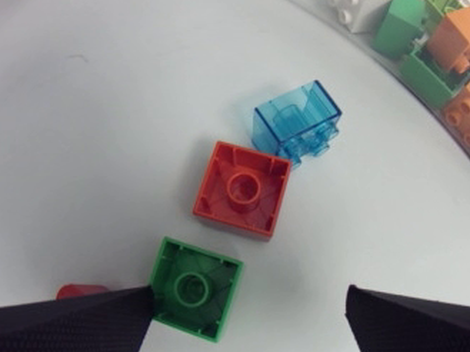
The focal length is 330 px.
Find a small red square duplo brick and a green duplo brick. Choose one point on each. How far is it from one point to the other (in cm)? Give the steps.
Small red square duplo brick: pixel (243, 185), depth ≈ 13.3 cm
Green duplo brick: pixel (402, 26), depth ≈ 13.1 cm
Gap across the image ≈ 11.3 cm
Depth gap = 13.3 − 13.1 = 0.2 cm
Distance = √(gap across the image² + depth gap²) = √(11.3² + 0.2²) = 11.3 cm
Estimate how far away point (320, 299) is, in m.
0.14
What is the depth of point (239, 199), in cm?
13.5
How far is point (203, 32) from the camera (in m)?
0.17
